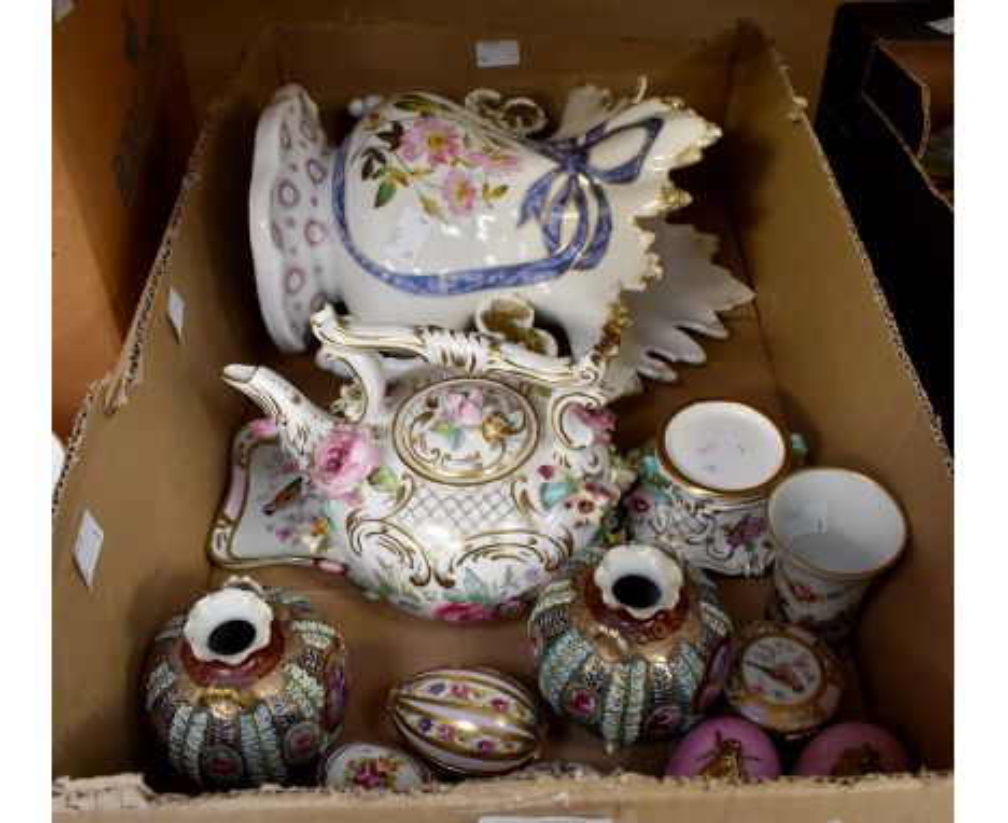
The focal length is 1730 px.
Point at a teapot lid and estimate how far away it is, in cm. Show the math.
Pixel: (466, 431)
Opposite edges: (393, 434), (539, 429)
Span in the image = sqrt((539 - 393)**2 + (434 - 429)**2) = 146 px
Physical span ~ 9.2 cm
Depth = focal length * physical span / span in the image = 1730 * 9.2 / 146 = 109.0 cm
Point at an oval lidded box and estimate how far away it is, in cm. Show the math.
Pixel: (468, 720)
Opposite edges: (388, 701), (543, 737)
Span in the image = sqrt((543 - 388)**2 + (737 - 701)**2) = 159 px
Physical span ~ 9.7 cm
Depth = focal length * physical span / span in the image = 1730 * 9.7 / 159 = 105.5 cm
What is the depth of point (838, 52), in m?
1.50
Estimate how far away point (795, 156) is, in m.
1.32
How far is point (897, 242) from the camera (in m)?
1.36
